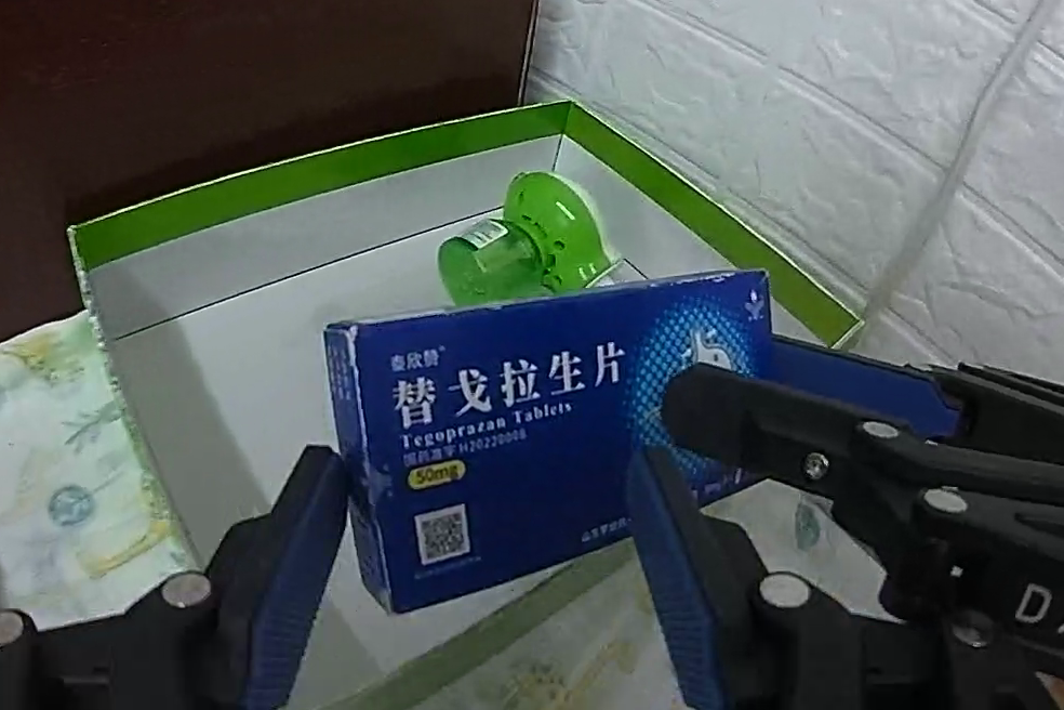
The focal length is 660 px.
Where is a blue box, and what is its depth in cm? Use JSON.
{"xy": [493, 429], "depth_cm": 11.9}
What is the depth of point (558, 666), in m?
0.199
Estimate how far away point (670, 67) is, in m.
0.322
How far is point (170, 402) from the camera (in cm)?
24.8
